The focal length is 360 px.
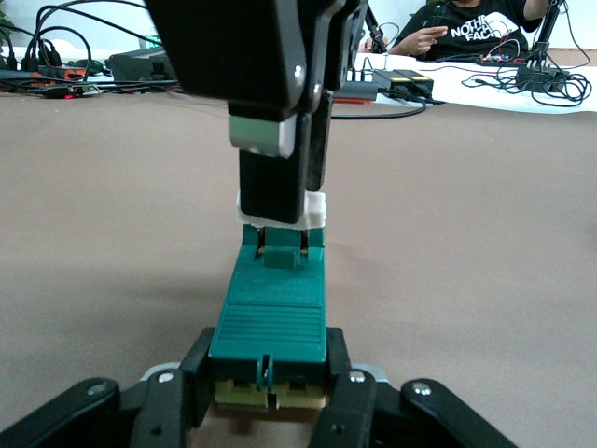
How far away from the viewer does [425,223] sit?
266 millimetres

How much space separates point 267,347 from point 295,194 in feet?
0.187

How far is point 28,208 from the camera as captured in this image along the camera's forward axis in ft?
0.899

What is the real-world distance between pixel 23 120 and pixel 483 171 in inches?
22.04

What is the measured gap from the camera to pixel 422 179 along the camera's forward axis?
332mm

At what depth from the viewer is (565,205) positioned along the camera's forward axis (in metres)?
0.293

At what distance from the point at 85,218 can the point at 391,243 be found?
22.0cm

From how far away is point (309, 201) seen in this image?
0.557ft

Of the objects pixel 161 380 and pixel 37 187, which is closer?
pixel 161 380

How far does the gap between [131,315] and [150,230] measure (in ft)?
0.275

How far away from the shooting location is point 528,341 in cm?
17.2

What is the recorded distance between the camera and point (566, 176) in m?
0.345

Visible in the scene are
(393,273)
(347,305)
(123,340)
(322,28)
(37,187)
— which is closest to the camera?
(322,28)

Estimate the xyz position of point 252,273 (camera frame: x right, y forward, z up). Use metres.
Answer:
(-0.022, 0.167, -0.021)

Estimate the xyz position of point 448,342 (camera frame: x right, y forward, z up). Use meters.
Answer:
(0.070, 0.172, -0.054)

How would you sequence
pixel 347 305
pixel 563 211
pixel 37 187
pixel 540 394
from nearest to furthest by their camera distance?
pixel 540 394 < pixel 347 305 < pixel 563 211 < pixel 37 187

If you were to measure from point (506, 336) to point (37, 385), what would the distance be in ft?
0.693

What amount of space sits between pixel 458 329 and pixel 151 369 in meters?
0.144

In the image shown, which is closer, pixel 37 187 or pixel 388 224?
pixel 388 224

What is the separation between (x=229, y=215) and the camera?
0.271 metres

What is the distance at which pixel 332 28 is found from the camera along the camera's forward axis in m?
0.139

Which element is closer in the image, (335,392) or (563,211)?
(335,392)

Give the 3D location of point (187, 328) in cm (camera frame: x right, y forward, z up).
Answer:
(-5.5, 17.6, -4.9)
